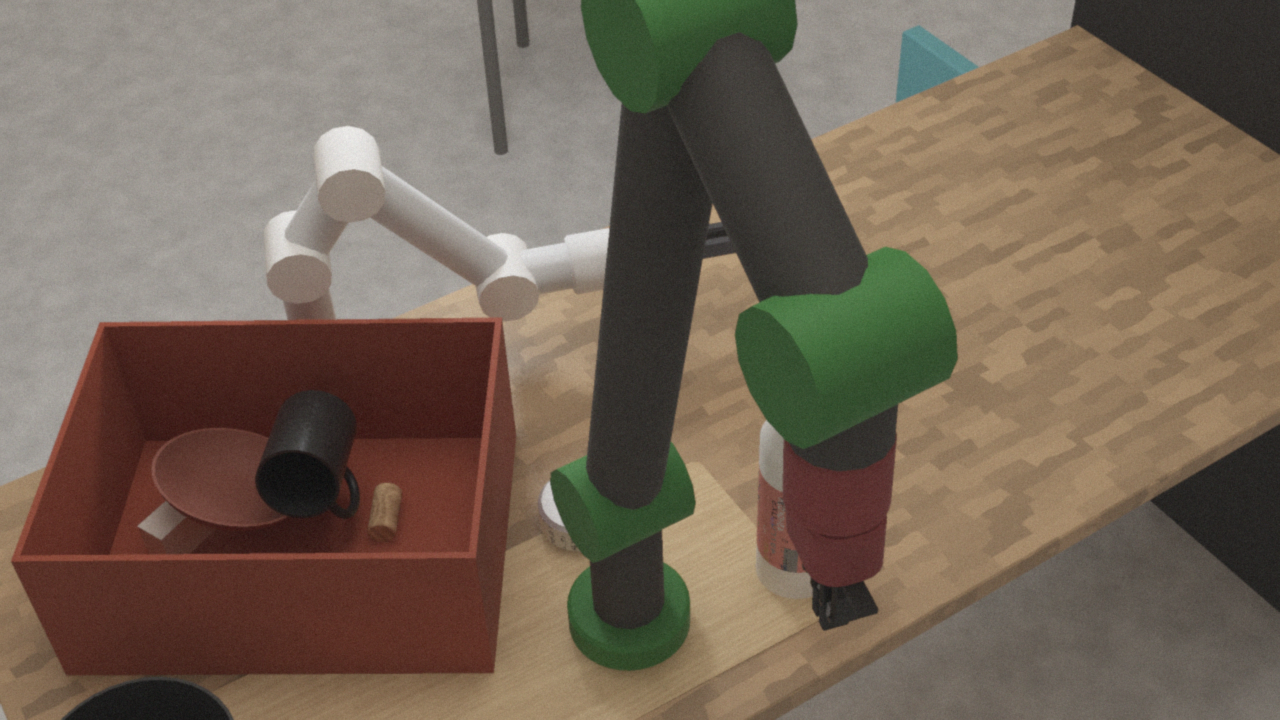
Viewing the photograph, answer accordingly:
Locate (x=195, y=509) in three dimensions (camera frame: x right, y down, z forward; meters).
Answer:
(-0.427, 0.144, 1.545)

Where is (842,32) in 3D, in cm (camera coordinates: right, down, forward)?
(43.8, -70.8, 347.4)

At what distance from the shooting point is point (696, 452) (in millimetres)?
1675

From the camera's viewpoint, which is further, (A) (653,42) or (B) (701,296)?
(B) (701,296)

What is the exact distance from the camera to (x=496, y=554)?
1512 millimetres

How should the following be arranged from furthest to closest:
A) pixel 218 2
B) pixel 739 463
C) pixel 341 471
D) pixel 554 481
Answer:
pixel 218 2
pixel 739 463
pixel 341 471
pixel 554 481

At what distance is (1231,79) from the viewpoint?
2.021m

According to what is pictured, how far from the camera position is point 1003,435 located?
1.679 metres

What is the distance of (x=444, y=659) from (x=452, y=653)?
0.041 ft

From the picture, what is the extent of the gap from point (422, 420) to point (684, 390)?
0.932ft

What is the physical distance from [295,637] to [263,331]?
0.317 meters

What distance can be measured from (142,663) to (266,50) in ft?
7.384

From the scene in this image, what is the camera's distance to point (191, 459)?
1.591 metres

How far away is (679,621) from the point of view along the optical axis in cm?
147.7

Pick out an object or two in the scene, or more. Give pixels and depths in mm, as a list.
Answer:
- mug (304, 475): 1585 mm
- cylinder (384, 512): 1586 mm

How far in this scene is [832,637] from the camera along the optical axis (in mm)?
1503

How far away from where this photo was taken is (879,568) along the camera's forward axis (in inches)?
40.48
